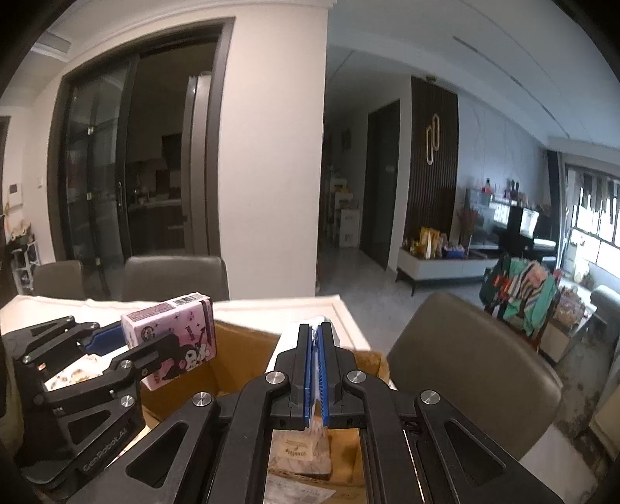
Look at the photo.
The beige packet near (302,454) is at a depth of 0.198 meters.
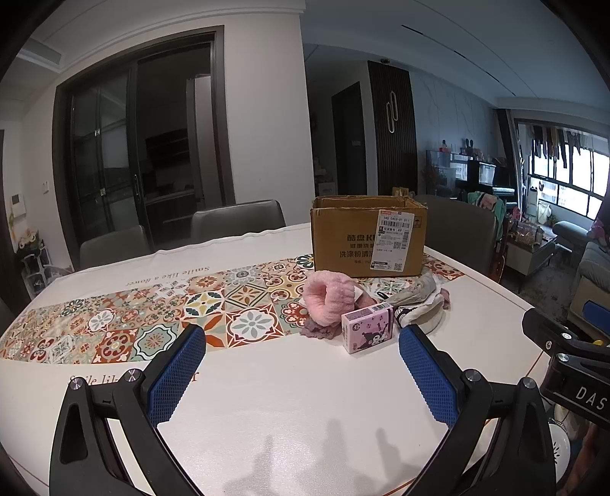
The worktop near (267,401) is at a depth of 0.237 meters.
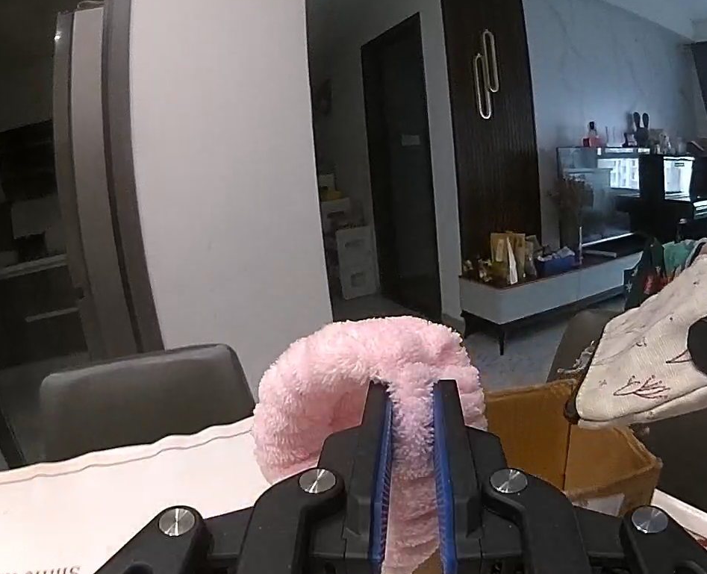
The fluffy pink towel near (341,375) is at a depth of 0.117 meters.
